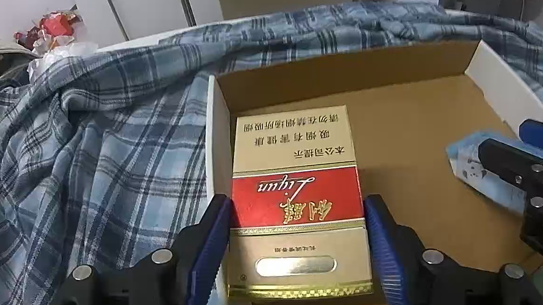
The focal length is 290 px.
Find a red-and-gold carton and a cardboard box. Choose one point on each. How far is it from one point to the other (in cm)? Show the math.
Red-and-gold carton: at (298, 242), depth ≈ 10.4 cm
Cardboard box: at (414, 100), depth ≈ 22.9 cm
Gap across the image ≈ 11.8 cm
Depth gap = 22.9 - 10.4 = 12.5 cm
Distance = sqrt(gap across the image^2 + depth gap^2) = sqrt(11.8^2 + 12.5^2) = 17.2 cm
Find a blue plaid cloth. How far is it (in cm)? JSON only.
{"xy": [87, 168], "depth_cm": 18.3}
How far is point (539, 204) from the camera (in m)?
0.077
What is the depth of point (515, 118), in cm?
19.6
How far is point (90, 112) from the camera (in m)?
0.218
